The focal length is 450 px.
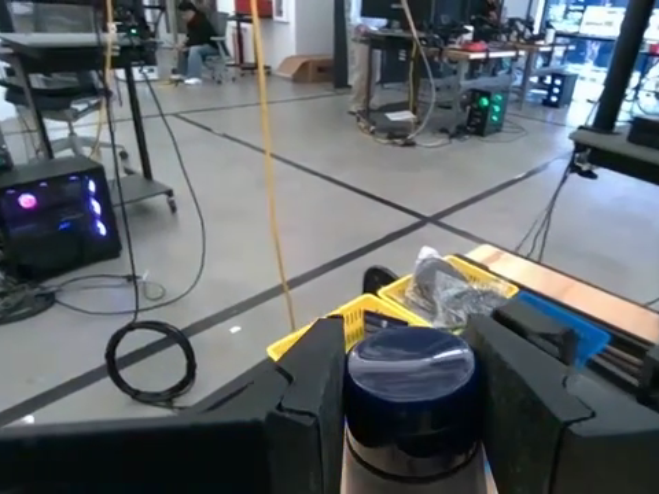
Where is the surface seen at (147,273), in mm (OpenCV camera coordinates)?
(-853, 127, 2178)

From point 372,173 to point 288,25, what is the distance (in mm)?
3959

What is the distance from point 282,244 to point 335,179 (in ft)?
3.464

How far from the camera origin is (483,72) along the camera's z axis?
461.1 cm

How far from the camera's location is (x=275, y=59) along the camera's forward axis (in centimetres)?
673.3

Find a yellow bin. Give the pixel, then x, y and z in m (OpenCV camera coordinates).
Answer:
[391,310], at (0.073, 0.073, 0.506)

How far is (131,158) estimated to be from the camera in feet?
10.763

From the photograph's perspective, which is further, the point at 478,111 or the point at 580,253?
the point at 478,111

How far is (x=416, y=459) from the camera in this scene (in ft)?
0.288

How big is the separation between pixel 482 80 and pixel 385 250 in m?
2.971

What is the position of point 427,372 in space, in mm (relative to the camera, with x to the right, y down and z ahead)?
(21, 26, 91)

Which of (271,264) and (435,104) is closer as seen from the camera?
(271,264)

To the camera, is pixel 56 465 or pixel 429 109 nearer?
pixel 56 465

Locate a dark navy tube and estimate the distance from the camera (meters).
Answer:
(413, 382), 0.089 meters

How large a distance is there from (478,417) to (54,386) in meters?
1.811

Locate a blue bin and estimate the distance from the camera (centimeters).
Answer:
(570, 330), 18.5 centimeters

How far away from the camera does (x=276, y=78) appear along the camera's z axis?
672.3cm

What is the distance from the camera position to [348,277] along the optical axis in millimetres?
2171

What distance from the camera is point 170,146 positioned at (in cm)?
384.6

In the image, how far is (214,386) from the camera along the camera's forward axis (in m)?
1.567
